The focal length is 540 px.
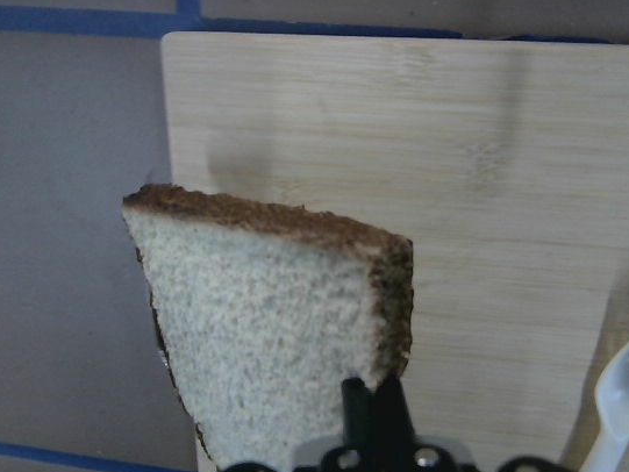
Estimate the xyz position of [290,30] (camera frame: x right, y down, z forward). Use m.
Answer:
(-0.009, -0.080, 0.208)

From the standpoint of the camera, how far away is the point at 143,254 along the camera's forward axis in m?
0.205

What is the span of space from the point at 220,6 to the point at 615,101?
15.1 cm

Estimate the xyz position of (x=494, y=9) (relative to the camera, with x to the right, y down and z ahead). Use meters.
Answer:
(0.066, -0.083, 0.194)

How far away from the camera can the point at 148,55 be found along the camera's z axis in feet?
0.723

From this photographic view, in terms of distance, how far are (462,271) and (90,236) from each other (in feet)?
0.560

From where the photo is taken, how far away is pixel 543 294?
0.720ft

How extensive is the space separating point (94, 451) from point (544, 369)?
0.244 metres

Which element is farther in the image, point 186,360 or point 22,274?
point 22,274

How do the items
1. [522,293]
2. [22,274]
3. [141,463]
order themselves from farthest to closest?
[141,463], [22,274], [522,293]

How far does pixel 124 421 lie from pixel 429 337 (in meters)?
0.174

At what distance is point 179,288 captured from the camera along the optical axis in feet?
0.665

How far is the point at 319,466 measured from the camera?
0.372 ft

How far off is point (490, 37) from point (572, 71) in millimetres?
32

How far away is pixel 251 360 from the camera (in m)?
0.200

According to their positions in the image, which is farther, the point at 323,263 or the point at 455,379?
the point at 455,379

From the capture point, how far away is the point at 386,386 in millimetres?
153

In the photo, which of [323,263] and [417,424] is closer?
[323,263]

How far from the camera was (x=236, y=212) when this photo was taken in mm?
189

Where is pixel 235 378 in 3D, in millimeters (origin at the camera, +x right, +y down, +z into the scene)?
(-30, 54, 208)

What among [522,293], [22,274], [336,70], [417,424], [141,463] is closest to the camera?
[336,70]

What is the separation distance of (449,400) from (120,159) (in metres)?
0.182

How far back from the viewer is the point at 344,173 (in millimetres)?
213
